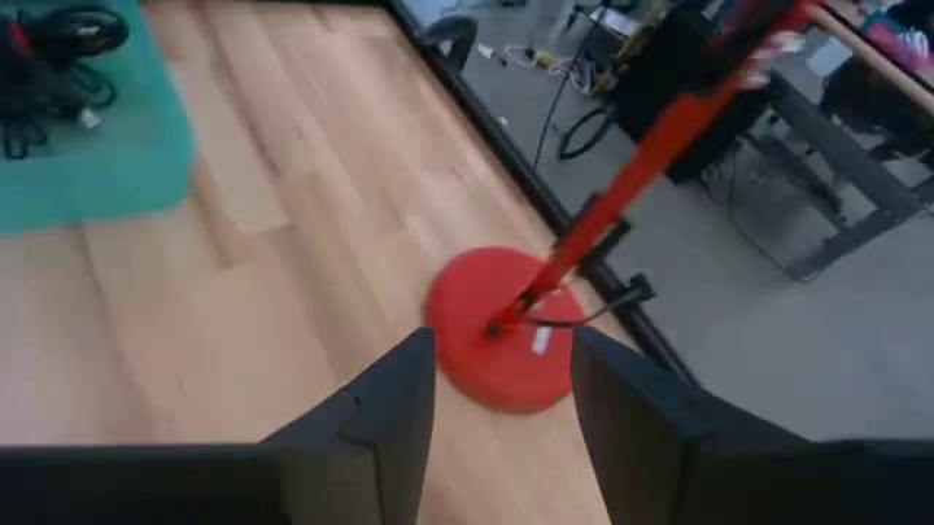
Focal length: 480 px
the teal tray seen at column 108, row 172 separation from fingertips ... 31 centimeters
